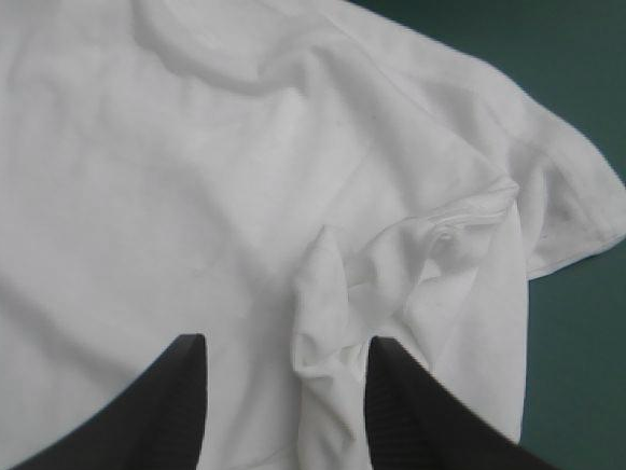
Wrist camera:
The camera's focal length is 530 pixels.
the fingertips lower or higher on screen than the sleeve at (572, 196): lower
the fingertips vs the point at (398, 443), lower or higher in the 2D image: higher
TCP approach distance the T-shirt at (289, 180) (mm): 170
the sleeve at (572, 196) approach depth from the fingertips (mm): 151
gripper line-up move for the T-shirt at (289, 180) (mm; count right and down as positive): (3, 0)
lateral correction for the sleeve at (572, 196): right
